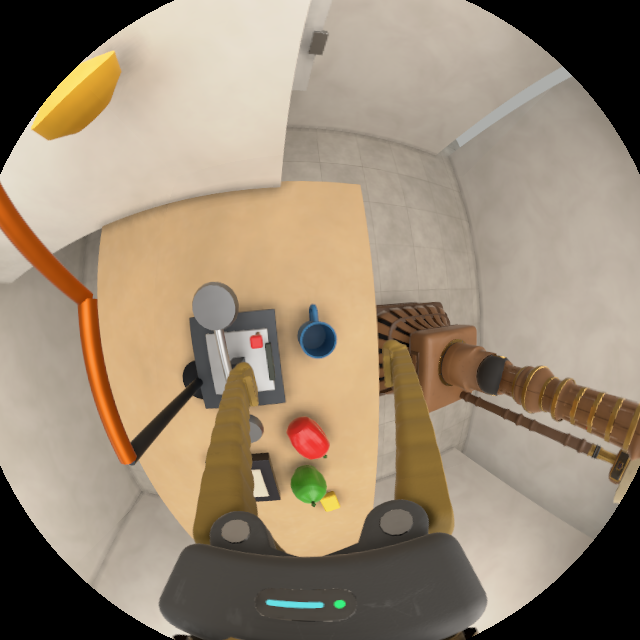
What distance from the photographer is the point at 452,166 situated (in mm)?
1581

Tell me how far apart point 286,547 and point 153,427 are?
0.888 m

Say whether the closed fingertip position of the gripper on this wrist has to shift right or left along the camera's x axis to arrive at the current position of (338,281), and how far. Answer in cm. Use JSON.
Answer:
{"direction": "right", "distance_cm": 4.6}

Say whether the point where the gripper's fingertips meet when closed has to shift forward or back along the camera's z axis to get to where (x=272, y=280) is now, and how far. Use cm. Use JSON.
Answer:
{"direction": "forward", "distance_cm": 24.2}

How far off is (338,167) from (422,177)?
0.843 metres

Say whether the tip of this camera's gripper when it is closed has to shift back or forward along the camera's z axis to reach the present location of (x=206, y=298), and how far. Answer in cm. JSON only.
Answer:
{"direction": "forward", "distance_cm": 4.7}

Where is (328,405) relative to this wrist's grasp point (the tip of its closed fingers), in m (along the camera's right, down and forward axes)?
(0.023, 0.165, 0.286)

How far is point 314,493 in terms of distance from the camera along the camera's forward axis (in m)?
0.396

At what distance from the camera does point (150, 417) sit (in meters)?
0.413

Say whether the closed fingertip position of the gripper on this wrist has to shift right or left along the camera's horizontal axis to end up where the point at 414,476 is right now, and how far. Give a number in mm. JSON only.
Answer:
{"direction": "right", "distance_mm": 34}

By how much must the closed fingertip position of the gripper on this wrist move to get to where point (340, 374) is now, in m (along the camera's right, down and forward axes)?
(0.053, 0.082, 0.287)

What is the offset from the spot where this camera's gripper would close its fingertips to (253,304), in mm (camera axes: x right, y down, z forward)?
(-149, -89, 237)

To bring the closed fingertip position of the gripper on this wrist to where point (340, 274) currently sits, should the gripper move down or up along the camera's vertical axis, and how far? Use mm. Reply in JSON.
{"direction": "up", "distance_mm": 164}

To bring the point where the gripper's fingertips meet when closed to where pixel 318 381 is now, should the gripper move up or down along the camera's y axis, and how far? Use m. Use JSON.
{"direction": "down", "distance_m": 0.096}

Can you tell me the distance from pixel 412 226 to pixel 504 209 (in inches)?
37.42

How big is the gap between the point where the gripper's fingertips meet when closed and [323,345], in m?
0.253

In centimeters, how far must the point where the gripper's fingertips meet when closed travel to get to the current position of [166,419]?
24.9

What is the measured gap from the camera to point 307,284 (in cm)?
48.7

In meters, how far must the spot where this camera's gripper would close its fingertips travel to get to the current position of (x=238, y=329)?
0.274

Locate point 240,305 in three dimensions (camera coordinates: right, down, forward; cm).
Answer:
(-18.1, -3.3, 45.8)
